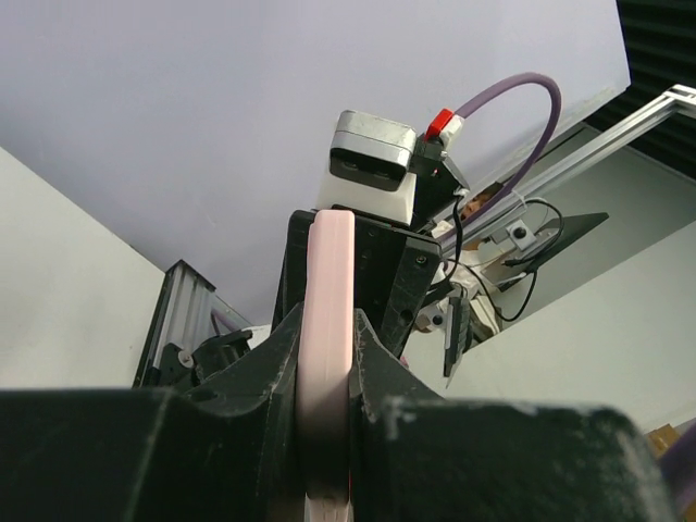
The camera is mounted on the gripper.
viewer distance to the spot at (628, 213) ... 267.4 cm
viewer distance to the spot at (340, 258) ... 11.6 cm
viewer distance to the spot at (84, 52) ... 59.4 cm
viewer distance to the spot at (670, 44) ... 238.5 cm
